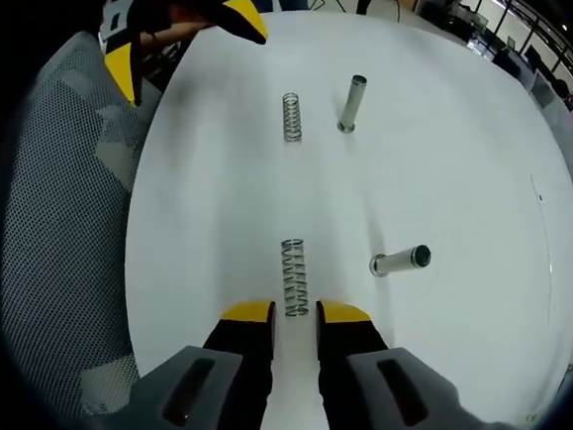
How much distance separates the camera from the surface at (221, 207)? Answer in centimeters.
around 15.9 cm
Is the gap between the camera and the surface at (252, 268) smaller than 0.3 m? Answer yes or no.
yes
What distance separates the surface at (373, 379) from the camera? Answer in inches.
around 1.6 in
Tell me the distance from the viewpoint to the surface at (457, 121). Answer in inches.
around 7.4 in
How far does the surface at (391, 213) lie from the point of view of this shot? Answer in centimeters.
around 15.3 cm
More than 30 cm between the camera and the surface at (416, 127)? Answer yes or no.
no
